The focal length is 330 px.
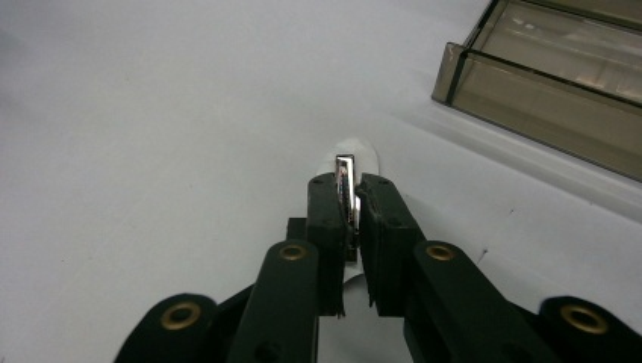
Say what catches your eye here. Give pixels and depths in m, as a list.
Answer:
- white disc (367, 155): 0.128 m
- small metal clip (345, 185): 0.100 m

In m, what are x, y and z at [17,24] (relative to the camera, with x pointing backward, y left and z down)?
(-0.193, 0.178, -0.092)

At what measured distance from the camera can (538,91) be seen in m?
0.102

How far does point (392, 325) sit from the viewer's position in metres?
0.104

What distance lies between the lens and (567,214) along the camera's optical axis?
0.362 feet

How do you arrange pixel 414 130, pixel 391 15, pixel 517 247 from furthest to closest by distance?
pixel 391 15 > pixel 414 130 > pixel 517 247

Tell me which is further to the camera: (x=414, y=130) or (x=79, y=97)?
(x=79, y=97)

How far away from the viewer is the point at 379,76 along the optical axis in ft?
0.471

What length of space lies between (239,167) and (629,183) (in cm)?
14.0

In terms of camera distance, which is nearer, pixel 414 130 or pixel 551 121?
pixel 551 121

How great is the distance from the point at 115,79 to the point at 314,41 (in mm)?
101

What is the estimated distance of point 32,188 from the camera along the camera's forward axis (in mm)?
144

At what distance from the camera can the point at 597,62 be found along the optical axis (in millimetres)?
132

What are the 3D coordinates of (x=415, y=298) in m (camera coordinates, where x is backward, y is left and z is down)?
(-0.070, -0.020, 0.025)

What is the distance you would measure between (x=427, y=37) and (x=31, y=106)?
197mm

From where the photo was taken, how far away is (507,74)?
0.339 ft

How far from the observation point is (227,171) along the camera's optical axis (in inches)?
5.29

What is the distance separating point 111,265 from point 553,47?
0.199 meters
